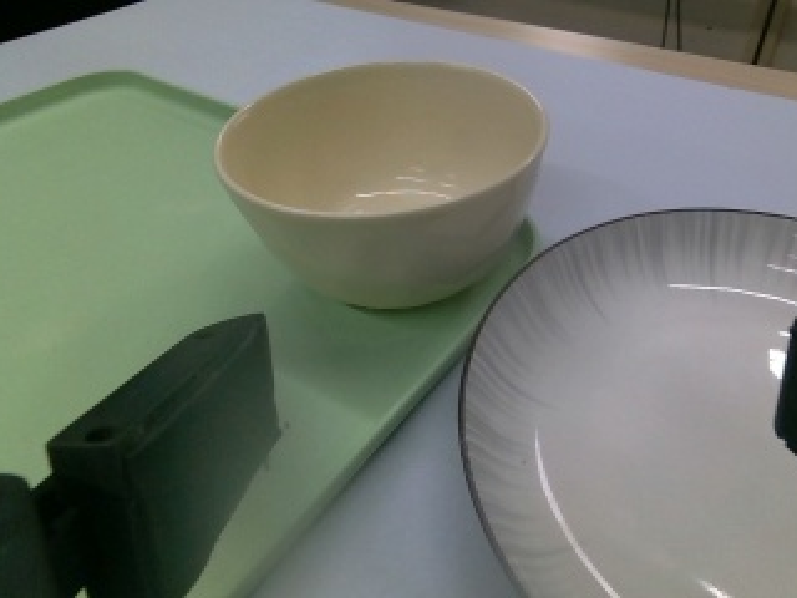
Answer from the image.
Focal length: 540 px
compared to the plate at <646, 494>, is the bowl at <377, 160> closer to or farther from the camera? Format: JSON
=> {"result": "farther"}
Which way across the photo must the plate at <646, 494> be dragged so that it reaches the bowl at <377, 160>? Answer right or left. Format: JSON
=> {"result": "left"}
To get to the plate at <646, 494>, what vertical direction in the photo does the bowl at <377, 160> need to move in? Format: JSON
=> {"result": "down"}
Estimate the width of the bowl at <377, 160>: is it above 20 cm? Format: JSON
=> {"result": false}
